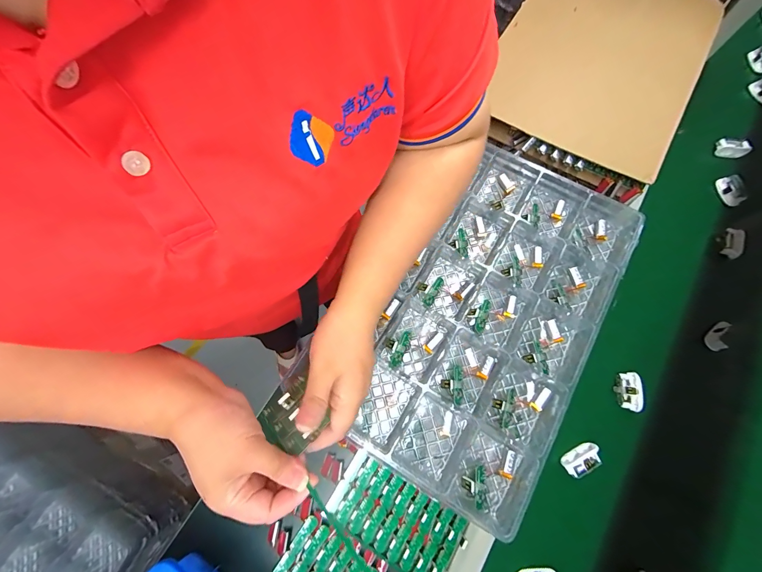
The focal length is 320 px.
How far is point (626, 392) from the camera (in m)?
0.50
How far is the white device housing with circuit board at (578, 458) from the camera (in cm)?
48.6
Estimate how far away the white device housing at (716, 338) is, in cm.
54.3
